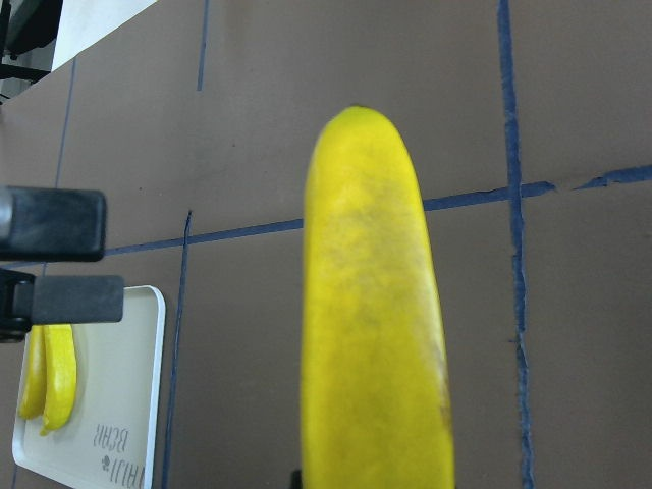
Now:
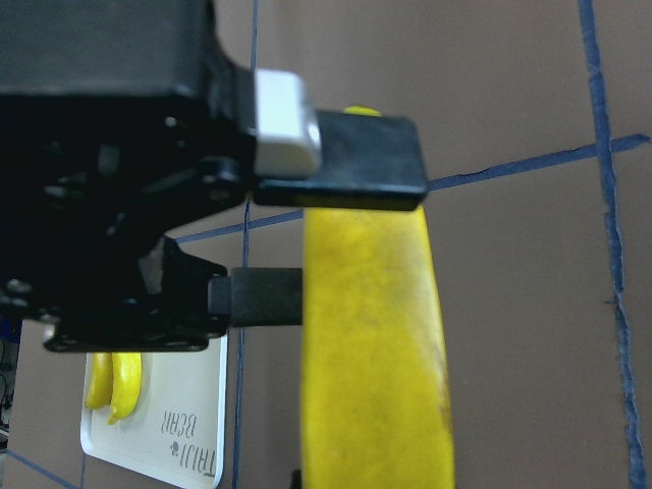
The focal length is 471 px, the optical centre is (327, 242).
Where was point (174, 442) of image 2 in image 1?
[106, 456]
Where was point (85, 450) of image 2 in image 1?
[16, 461]
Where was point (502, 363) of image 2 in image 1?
hidden
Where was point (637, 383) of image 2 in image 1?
[532, 420]
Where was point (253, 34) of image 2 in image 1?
[201, 46]
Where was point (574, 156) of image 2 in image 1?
[488, 197]
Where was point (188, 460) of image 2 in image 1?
[118, 476]
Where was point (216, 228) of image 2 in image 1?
[156, 241]
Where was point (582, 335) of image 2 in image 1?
[486, 371]
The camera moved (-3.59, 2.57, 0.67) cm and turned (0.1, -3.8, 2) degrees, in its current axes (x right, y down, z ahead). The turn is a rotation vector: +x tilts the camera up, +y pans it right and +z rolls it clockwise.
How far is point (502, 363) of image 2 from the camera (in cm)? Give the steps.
Same point in image 1: hidden, so can't triangulate
Estimated depth ≈ 36.3 cm
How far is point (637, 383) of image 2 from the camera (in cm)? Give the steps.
Same point in image 1: (532, 420)
Lens distortion: small
With the camera's turn undone = (532, 420) rotated by (-0.1, 3.8, -2) degrees = (577, 419)
Parallax in x = 577 − 637 = -60 px
Pixels from centre = 577 − 327 = 250 px
Depth = (focal length × move right − pixels from centre × move ahead) / parallax = (471 × (-3.59) − 250 × 0.67) / (-60) = (-1690.89 − 167.5) / (-60) = -1858.39 / (-60) = 31.0 cm
